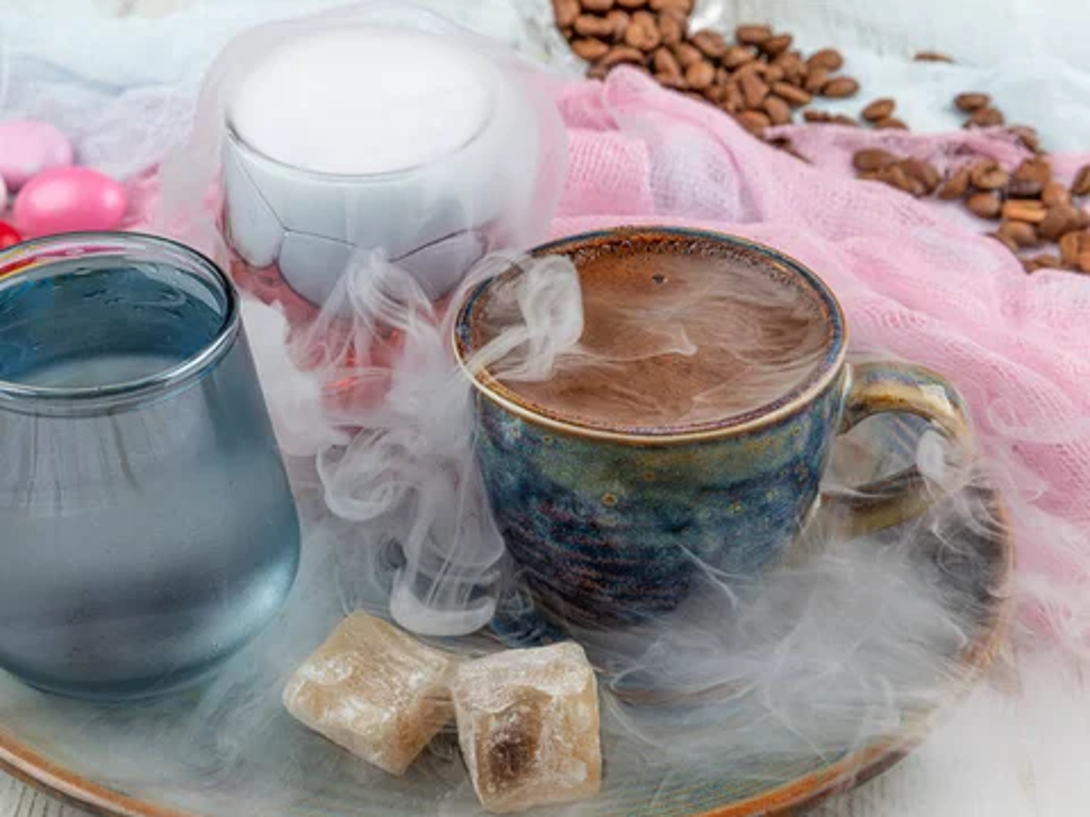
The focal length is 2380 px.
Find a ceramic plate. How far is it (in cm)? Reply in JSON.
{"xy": [334, 793], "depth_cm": 37.4}
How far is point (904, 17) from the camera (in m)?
0.711
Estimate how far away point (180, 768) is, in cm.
37.8
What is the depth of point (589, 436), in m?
0.376
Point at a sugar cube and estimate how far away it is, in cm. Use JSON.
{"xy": [373, 691], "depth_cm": 38.1}
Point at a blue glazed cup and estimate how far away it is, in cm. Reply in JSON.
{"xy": [686, 477], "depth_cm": 37.7}
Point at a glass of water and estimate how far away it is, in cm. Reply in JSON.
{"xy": [105, 466], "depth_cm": 36.6}
